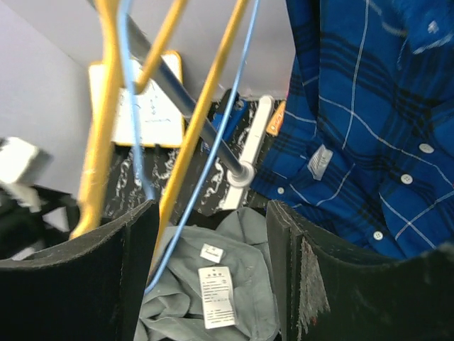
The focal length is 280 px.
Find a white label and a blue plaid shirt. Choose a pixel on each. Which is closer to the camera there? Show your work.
White label: at (216, 287), depth: about 41.8 cm
Blue plaid shirt: at (371, 99), depth: about 26.9 cm
Comparison: 26.9 < 41.8
Answer: blue plaid shirt
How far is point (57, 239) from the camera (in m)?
0.337
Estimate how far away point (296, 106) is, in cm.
51.5
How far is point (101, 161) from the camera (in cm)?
14.0
